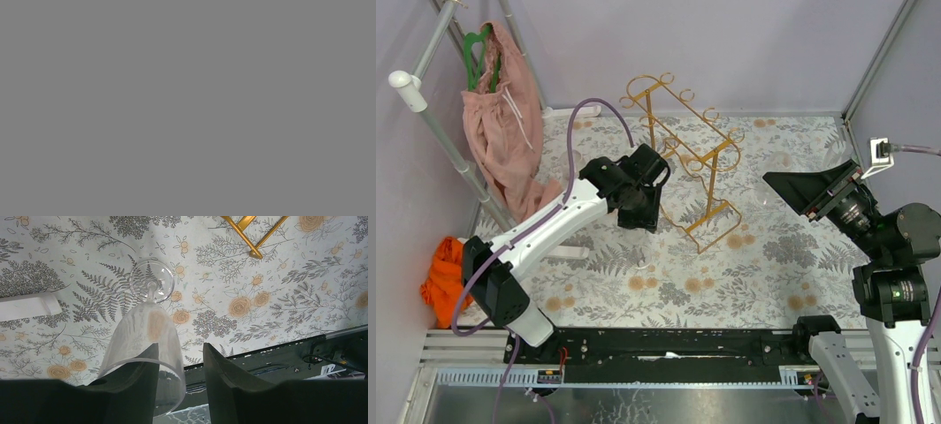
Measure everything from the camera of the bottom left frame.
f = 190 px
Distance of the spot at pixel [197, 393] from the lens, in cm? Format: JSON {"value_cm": 42.0}
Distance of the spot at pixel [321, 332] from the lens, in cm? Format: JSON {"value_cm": 39.0}
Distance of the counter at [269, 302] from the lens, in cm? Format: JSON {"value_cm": 33.7}
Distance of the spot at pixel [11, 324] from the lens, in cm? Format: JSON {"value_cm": 29.2}
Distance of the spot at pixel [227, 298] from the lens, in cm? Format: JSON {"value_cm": 32.1}
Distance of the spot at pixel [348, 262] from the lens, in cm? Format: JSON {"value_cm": 32.0}
